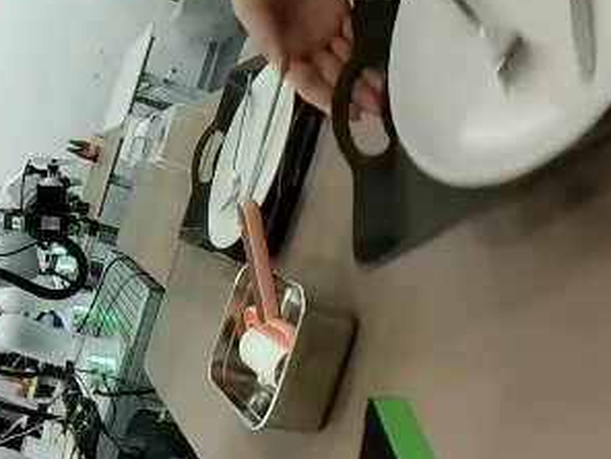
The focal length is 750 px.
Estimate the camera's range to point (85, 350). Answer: It's about 2.09 m away.
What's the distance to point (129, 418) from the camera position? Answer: The depth is 2.12 m.
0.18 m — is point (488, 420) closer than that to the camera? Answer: no
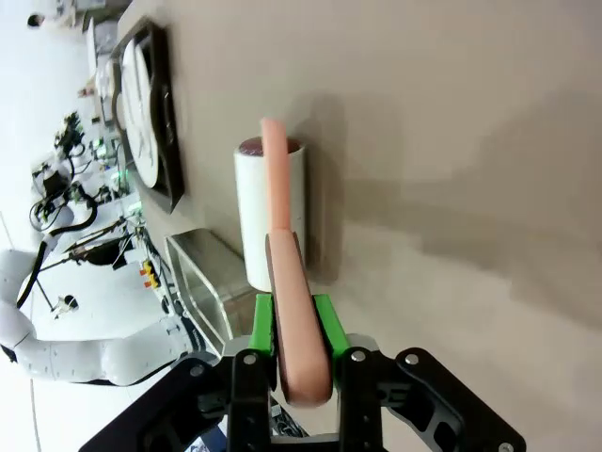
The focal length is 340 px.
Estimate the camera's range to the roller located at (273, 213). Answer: It's about 0.18 m away.
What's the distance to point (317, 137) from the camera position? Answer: The depth is 0.21 m.
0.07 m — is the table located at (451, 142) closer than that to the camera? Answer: no
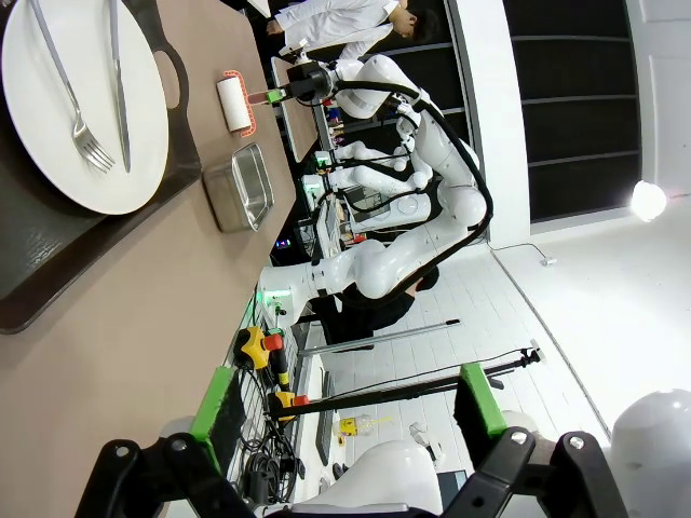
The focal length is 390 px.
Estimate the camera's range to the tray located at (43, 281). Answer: It's about 0.22 m away.
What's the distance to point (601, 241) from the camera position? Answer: The depth is 4.30 m.
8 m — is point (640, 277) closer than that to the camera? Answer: yes
